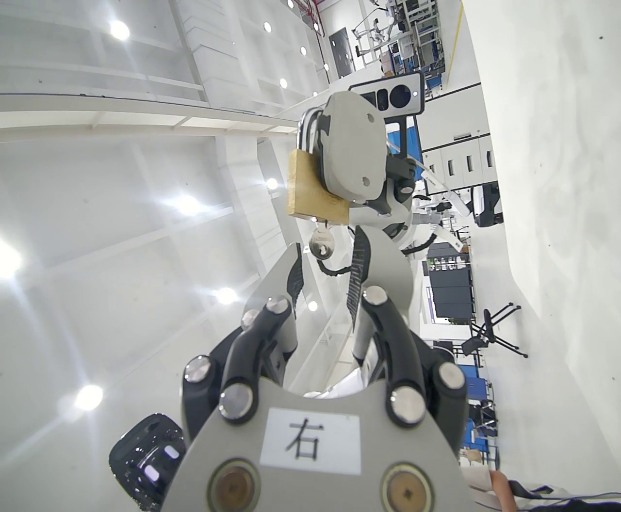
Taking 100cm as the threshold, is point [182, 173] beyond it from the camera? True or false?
True

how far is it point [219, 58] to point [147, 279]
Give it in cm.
333.3cm

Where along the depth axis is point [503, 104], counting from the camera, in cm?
33.5cm

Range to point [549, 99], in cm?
20.0cm

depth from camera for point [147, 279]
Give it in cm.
245.4cm

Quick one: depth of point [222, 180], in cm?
346.0cm

